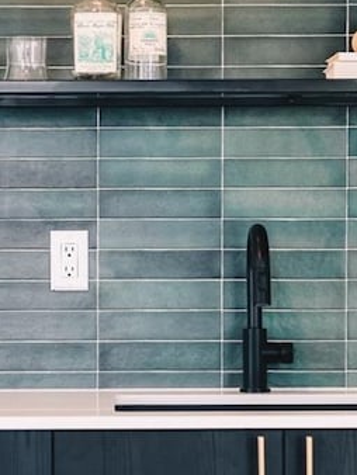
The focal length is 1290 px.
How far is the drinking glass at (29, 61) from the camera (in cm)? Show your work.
Endpoints: (26, 36), (26, 81)
Real size ≈ 9.2 cm
Size in pixels = 81 - 36 = 45 px
Depth = focal length × real size / size in pixels = 1290 × 9.2 / 45 = 263.7 cm
